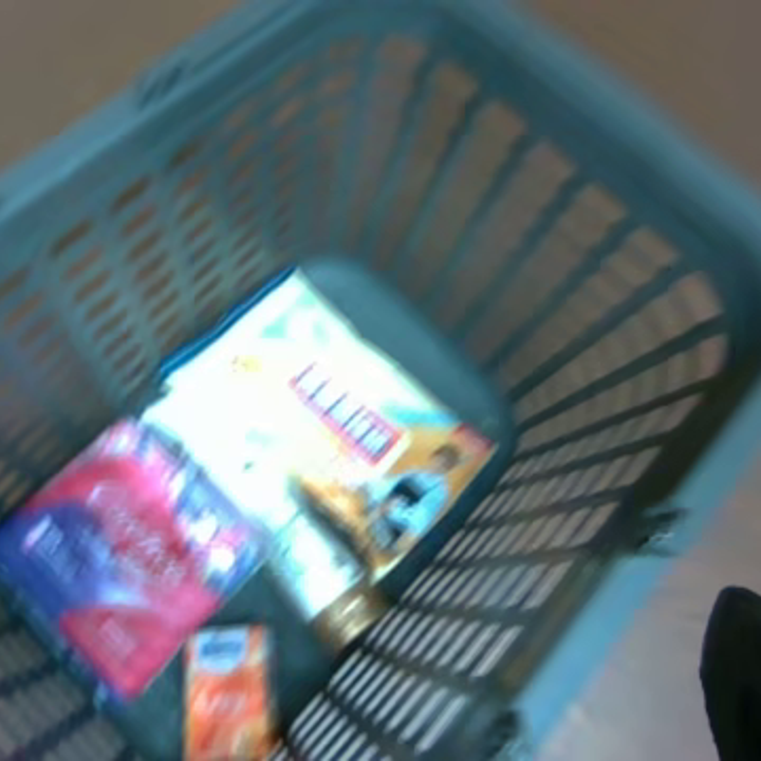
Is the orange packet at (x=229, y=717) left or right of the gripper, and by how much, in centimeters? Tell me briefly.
Around 6.2 centimetres to the left.
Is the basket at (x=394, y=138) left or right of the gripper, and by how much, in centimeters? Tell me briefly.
Around 3.8 centimetres to the right.
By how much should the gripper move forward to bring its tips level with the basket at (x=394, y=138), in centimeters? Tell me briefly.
Roughly 37.4 centimetres ahead of the tips.
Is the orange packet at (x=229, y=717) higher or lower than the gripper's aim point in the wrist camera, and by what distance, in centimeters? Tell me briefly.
About 29.3 centimetres down.
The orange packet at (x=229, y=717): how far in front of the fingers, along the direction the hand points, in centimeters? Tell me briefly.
Around 21.2 centimetres to go.
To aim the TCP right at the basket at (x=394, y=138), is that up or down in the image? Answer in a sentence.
Head up to aim at the basket at (x=394, y=138).
